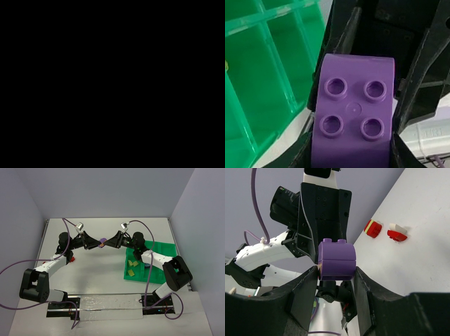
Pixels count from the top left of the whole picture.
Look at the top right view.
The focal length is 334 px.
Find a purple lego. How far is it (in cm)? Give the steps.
Location: (353, 120)
Opposite edges: (314, 120), (391, 126)
Apparent size = √((391 − 314)² + (126 − 120)²) = 77 px
Physical size ≈ 3.1 cm
Distance = focal length × physical size / apparent size = 334 × 3.1 / 77 = 13.4 cm
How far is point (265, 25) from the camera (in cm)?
43.9
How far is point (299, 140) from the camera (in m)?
0.132
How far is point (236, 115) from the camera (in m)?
0.354
